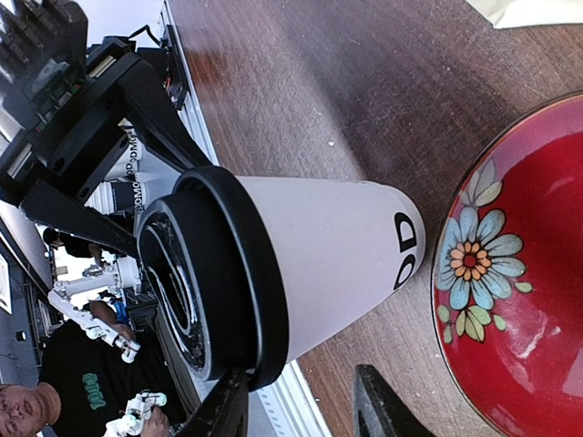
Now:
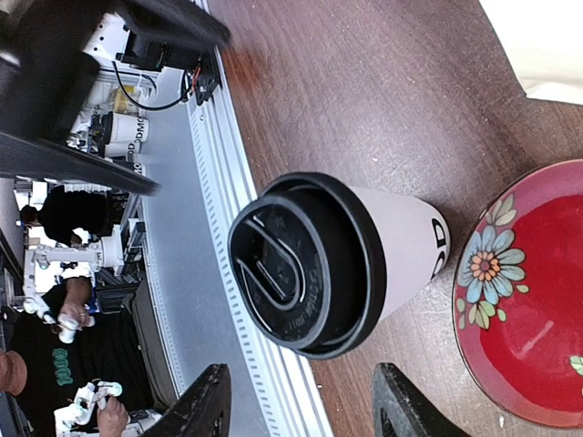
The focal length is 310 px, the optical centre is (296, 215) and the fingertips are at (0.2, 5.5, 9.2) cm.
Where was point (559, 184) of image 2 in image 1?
[557, 133]
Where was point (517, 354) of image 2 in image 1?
[524, 371]
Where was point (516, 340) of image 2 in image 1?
[522, 354]
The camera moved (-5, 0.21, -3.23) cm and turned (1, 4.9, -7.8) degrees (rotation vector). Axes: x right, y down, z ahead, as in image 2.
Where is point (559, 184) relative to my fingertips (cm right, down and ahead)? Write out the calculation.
In image 1: (557, 133)
Lens distortion: too large to triangulate
Depth ≈ 12.3 cm
Right of the camera ≈ 14.1 cm
Down from the camera ≈ -1.7 cm
Offset = (right, down, depth) - fingertips = (14.1, -1.7, 12.3) - (0.2, 5.5, 9.2) = (13.9, -7.2, 3.1) cm
Would the fingertips close on that exact spot? no
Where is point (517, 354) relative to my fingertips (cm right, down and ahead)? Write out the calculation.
In image 1: (524, 371)
Lens distortion: too large to triangulate
Depth ≈ 14.3 cm
Right of the camera ≈ 13.6 cm
Down from the camera ≈ 8.5 cm
Offset = (right, down, depth) - fingertips = (13.6, 8.5, 14.3) - (0.2, 5.5, 9.2) = (13.4, 3.0, 5.1) cm
Would the fingertips close on that exact spot? no
